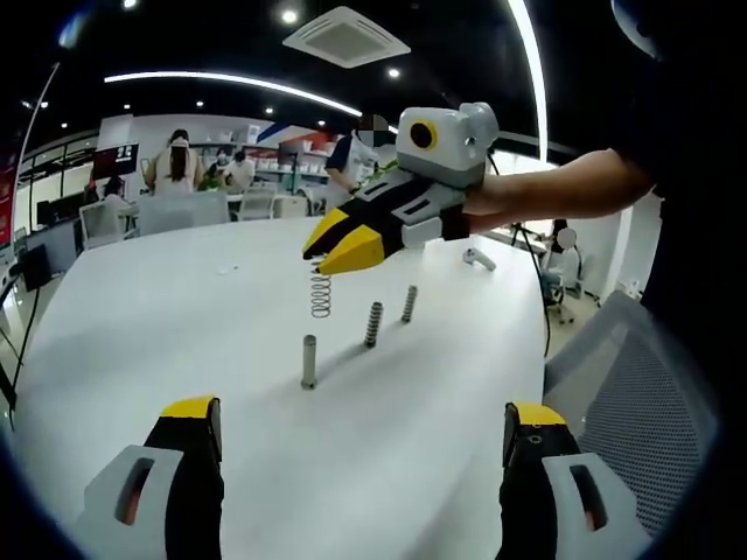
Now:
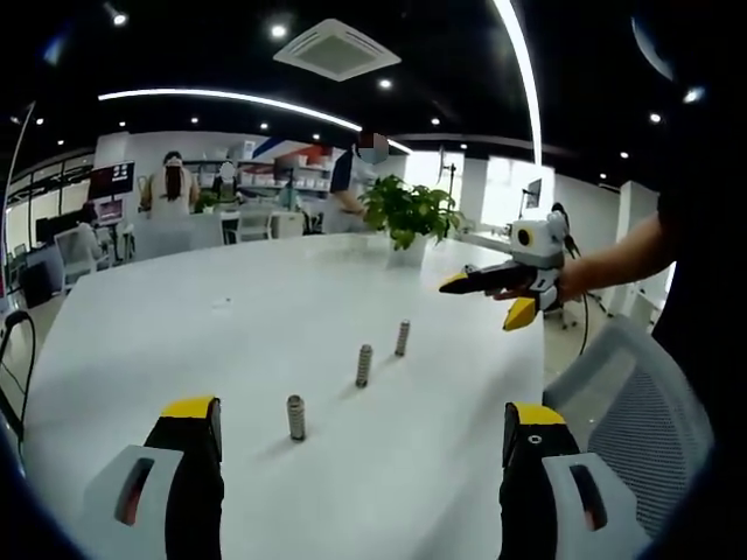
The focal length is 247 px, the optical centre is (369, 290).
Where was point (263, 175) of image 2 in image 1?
[266, 159]
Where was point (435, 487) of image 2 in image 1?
[446, 441]
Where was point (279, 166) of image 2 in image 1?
[283, 150]
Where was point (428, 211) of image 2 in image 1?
hidden
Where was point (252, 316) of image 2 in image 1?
[260, 282]
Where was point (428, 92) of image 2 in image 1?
[436, 83]
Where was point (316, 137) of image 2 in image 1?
[322, 123]
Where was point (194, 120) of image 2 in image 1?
[199, 104]
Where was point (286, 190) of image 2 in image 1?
[289, 175]
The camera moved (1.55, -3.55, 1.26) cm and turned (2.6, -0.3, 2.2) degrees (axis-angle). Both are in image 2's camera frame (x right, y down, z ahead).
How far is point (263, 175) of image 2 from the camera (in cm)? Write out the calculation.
Same point in image 1: (266, 159)
Lens distortion: too large to triangulate
Estimated depth ≈ 433.8 cm
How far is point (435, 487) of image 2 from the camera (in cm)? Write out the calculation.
Same point in image 1: (446, 441)
Lens distortion: too large to triangulate
Estimated depth ≈ 16.1 cm
